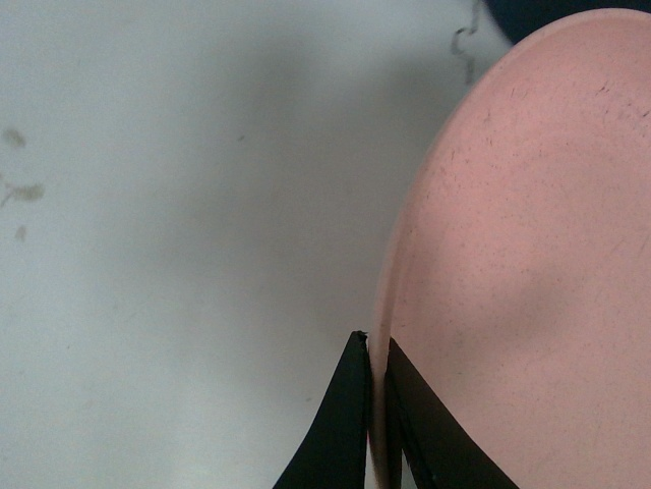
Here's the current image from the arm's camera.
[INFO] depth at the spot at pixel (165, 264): 21.1 centimetres
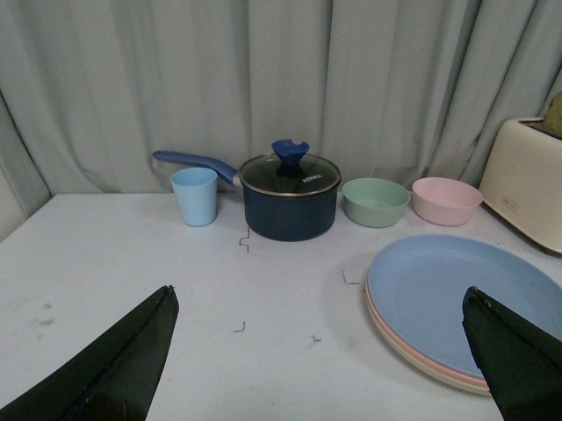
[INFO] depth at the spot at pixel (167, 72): 54.8 centimetres
